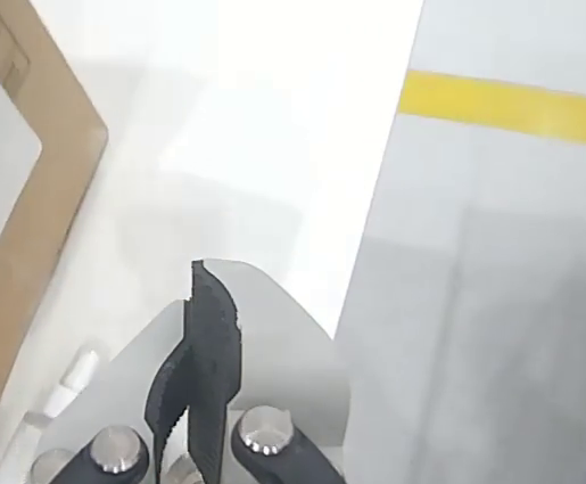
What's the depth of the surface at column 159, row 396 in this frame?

Approximately 0.094 m.

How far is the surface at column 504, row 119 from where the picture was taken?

Approximately 1.069 m.

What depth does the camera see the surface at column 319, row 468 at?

Approximately 0.077 m.

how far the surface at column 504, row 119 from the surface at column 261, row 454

Approximately 1.089 m.

